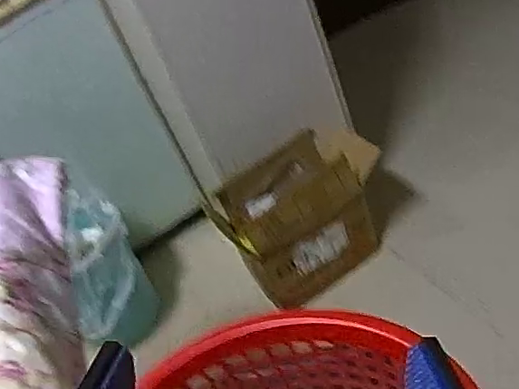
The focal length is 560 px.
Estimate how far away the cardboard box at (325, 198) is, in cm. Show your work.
True size: about 32.6 cm
Opposite edges: (244, 258), (377, 161)
Apparent size = sqrt((377 - 244)^2 + (258 - 161)^2) = 165 px
Distance = focal length * true size / apparent size = 560 * 32.6 / 165 = 110.6 cm
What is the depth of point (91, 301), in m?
1.12
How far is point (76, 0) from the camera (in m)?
1.07
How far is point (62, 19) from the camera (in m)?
1.08
